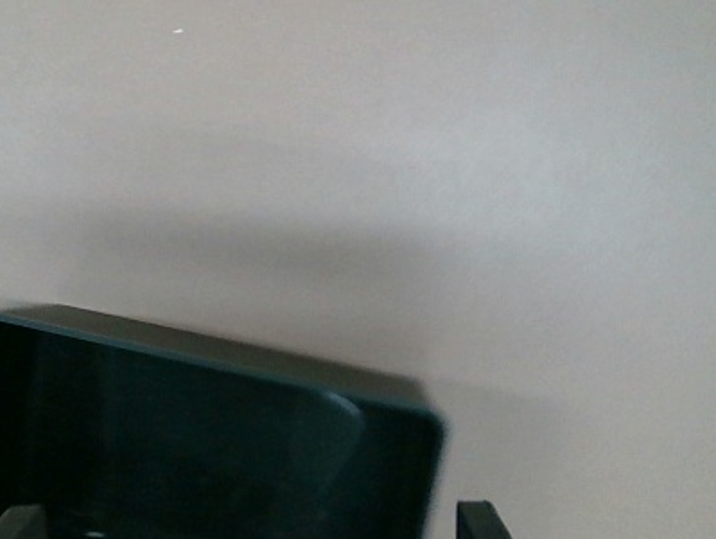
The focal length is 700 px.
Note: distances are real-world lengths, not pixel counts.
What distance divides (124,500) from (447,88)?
38.9cm

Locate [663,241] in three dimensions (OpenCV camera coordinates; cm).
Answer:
(20.9, -1.9, 49.6)

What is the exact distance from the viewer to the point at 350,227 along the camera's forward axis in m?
0.511

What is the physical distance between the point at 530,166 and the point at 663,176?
89 mm

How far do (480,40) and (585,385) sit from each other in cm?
25.5

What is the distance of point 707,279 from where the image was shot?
0.496m

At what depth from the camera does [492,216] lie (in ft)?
1.652

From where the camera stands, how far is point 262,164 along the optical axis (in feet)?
1.682

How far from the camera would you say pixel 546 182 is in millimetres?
499

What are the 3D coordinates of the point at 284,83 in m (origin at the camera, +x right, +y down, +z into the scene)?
(-0.055, -0.137, 0.507)

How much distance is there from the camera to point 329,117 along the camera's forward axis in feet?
1.662

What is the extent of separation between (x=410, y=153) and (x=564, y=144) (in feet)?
0.350

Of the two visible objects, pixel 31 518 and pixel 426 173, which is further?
pixel 426 173

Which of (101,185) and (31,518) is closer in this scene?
(31,518)

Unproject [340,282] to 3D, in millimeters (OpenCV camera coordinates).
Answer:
(-14, 10, 515)

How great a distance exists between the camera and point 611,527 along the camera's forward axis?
0.513 meters

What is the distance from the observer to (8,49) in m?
0.520

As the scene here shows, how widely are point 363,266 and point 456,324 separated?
0.079 meters

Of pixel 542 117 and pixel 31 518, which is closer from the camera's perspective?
pixel 31 518

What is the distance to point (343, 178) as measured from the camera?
1.670ft

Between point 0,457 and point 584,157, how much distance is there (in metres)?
0.471
